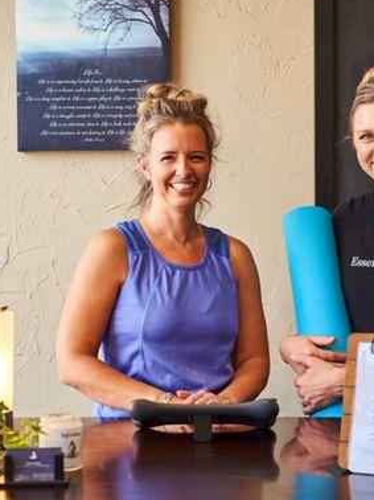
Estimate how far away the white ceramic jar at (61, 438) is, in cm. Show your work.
Endpoints: (65, 414), (65, 471)
Physical span ≈ 8.6 cm
Apparent span = 471 - 414 = 57 px
Focal length ≈ 1010 px
Distance = focal length × physical span / apparent span = 1010 × 8.6 / 57 = 152.4 cm
